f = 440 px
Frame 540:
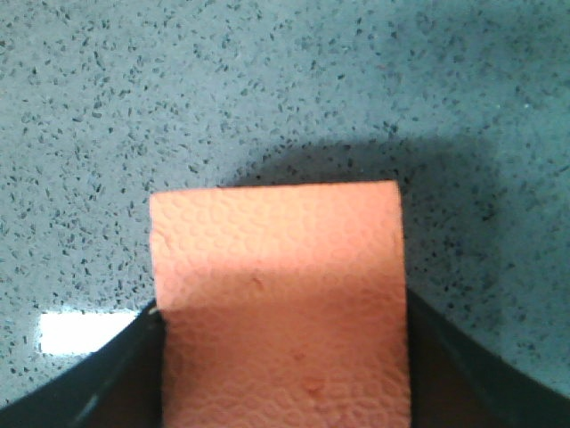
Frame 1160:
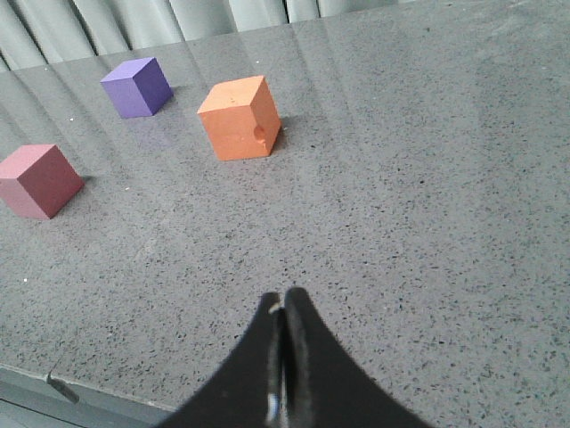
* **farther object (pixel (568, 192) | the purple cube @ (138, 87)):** The purple cube @ (138, 87)
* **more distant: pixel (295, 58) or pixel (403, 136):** Pixel (295, 58)
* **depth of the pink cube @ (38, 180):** 47.0 centimetres
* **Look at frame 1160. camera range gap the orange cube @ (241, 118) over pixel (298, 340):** 34.5 centimetres
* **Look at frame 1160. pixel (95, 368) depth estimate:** 31.4 centimetres
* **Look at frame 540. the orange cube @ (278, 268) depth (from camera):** 10.0 centimetres
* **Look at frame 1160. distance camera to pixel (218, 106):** 43.5 centimetres
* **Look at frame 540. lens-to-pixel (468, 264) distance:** 16.3 centimetres
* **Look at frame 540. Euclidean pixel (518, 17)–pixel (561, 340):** 11.9 centimetres
